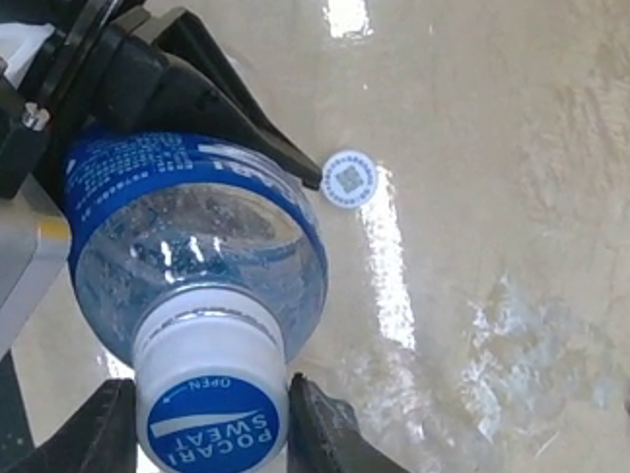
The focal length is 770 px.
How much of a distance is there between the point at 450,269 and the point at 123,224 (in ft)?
0.880

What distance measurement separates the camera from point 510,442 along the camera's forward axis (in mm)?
424

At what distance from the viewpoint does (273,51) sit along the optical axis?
39.7cm

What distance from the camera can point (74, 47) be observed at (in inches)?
7.33

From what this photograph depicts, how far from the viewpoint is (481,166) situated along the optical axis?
1.342ft

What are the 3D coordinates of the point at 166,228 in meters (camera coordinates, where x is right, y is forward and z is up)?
(-0.033, 0.168, 0.002)

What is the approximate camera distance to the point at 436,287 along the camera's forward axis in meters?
0.413

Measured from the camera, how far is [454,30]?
0.402 meters

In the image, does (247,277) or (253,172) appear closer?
(247,277)

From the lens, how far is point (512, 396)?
421 millimetres

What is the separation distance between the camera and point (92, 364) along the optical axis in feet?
1.328

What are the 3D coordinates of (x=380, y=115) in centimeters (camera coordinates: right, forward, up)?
(3.2, 40.4, 6.1)

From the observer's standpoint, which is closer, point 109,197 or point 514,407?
point 109,197

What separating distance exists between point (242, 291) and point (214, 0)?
0.274 metres

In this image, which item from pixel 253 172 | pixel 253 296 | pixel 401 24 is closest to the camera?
pixel 253 296

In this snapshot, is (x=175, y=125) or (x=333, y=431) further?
(x=175, y=125)

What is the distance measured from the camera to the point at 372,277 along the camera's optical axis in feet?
1.347

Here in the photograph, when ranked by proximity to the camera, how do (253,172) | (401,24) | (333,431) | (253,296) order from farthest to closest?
(401,24)
(253,172)
(253,296)
(333,431)

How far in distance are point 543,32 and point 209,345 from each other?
1.059 feet

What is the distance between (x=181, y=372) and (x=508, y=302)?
0.311 metres

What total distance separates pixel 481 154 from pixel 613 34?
86mm

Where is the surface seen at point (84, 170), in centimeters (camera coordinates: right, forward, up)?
(-5.7, 18.6, 1.6)

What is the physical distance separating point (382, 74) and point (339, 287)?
110mm
